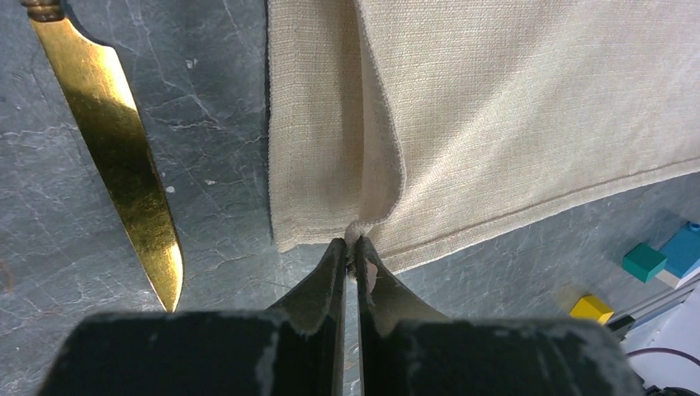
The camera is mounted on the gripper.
Operator: Which sits in front relative to the camera, the spot at pixel 99,139 or the spot at pixel 551,111?
Robot: The spot at pixel 99,139 is closer.
Operator: Which sits in front relative to the camera, the spot at pixel 419,110 or the spot at pixel 588,35?
Robot: The spot at pixel 419,110 is closer.
Operator: Which sits in front relative to the camera, the spot at pixel 57,286 or the spot at pixel 596,175?
Robot: The spot at pixel 57,286 is closer.
Operator: How much distance separates the camera from the spot at pixel 680,277 (centimetres)?
Robot: Close to 39.8 cm.
Operator: What's the spatial distance between the spot at pixel 99,139 and the spot at pixel 680,277 (centimetres)?
Robot: Estimated: 54.1 cm.
Operator: The spot at pixel 419,110 is how far from the spot at pixel 57,286 (centimetres)?
Robot: ~15.4 cm
